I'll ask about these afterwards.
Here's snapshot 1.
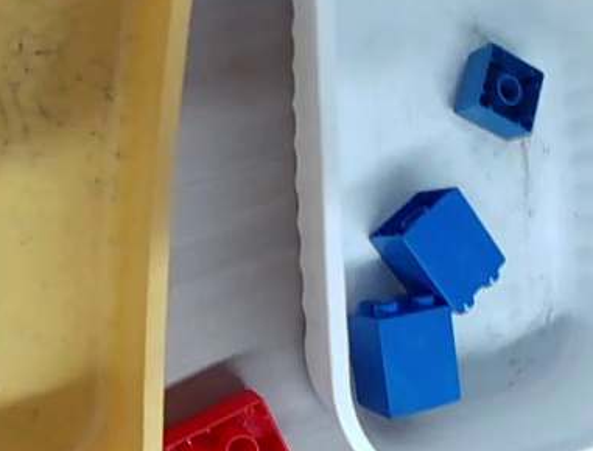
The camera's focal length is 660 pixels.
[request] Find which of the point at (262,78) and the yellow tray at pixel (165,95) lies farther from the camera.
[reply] point at (262,78)
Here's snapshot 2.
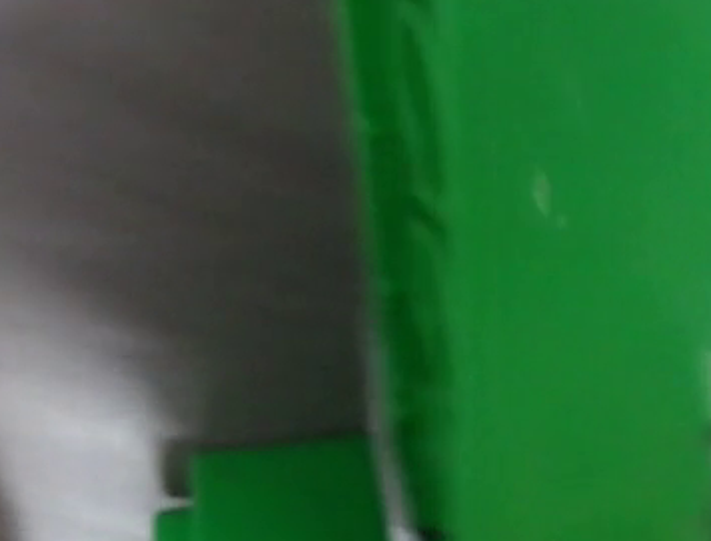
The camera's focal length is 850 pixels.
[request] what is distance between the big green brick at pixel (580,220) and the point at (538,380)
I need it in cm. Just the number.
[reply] 1
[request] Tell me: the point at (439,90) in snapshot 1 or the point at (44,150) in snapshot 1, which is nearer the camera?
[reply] point at (44,150) in snapshot 1
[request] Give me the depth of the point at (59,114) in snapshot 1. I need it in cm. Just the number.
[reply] 23
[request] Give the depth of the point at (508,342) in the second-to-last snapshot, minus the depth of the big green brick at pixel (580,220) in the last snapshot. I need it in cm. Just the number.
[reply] 25
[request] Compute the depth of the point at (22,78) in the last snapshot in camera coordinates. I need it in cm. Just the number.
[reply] 6
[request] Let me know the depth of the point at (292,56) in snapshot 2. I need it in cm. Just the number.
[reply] 6
